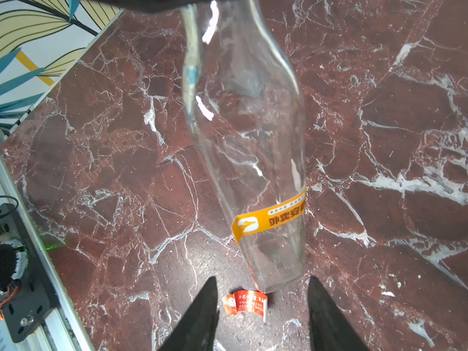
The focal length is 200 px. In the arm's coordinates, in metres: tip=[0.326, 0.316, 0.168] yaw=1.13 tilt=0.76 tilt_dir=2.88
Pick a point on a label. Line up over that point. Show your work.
Label: at (245, 301)
Where the gripper would land: (283, 255)
Gap right in the image: about -0.047 m
Gap up in the image: about -0.049 m
Image right, in the arm's axes = (cos(yaw), sin(yaw)) = (cos(1.13), sin(1.13)) = (0.427, 0.904)
Image up, in the arm's axes = (-sin(yaw), cos(yaw)) = (-0.904, 0.427)
Move = gap right * image right + gap up * image up = -0.047 * (0.427, 0.904) + (-0.049) * (-0.904, 0.427) = (0.024, -0.063) m
Target = tip + move = (0.326, 0.316) + (0.024, -0.063) = (0.350, 0.253) m
Length of the move = sqrt(0.024^2 + (-0.063)^2) = 0.067 m
Already lined up (within 0.02 m)? 0.067 >= 0.02, so no
